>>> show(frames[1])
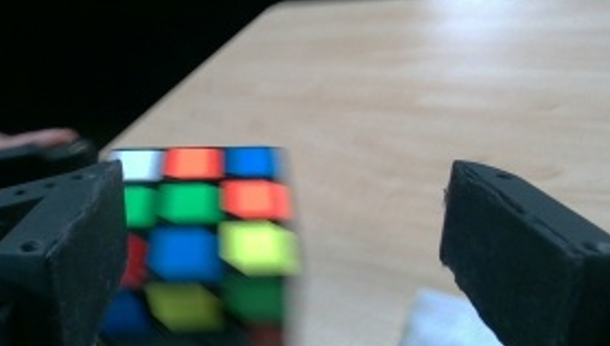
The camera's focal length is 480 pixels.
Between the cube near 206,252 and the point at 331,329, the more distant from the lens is the point at 331,329.
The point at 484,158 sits three hundred twenty-eight millimetres from the camera.
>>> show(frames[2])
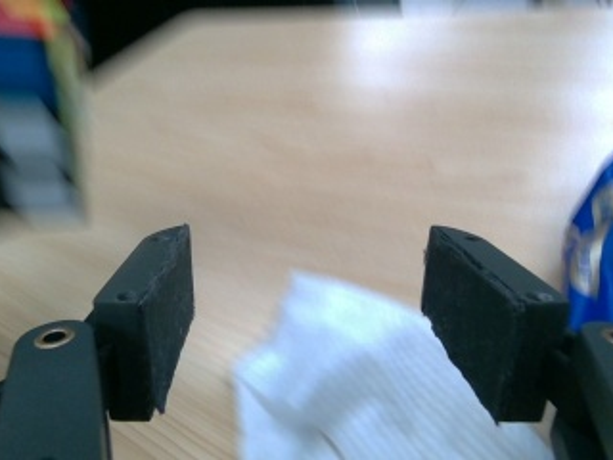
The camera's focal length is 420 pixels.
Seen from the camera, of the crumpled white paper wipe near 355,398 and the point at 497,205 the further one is the point at 497,205.
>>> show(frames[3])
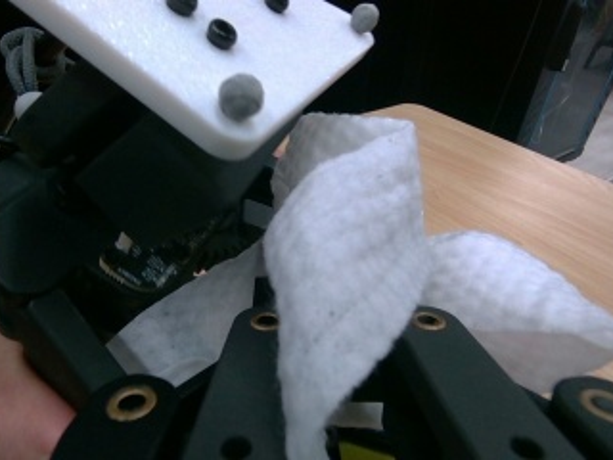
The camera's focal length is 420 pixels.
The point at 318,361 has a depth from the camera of sixty-four millimetres.
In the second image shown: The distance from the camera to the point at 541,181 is two hundred forty millimetres.
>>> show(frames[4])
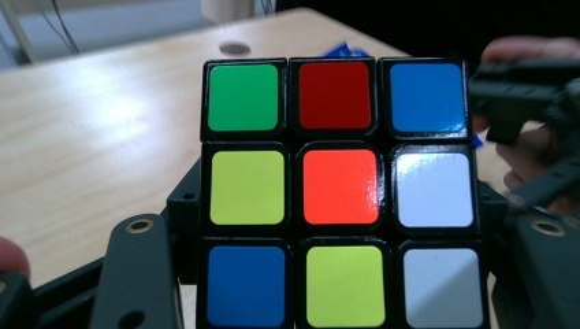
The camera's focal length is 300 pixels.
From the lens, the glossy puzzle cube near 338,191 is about sixty-nine millimetres away.
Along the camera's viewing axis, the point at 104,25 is one thousand seven hundred eighty-nine millimetres out.
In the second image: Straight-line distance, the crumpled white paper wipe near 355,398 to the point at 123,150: two hundred ninety millimetres.
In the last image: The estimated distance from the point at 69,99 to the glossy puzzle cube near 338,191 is three hundred seventy-six millimetres.
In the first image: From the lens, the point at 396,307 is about two hundred sixty-six millimetres away.
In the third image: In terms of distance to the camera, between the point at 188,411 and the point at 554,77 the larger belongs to the point at 554,77.
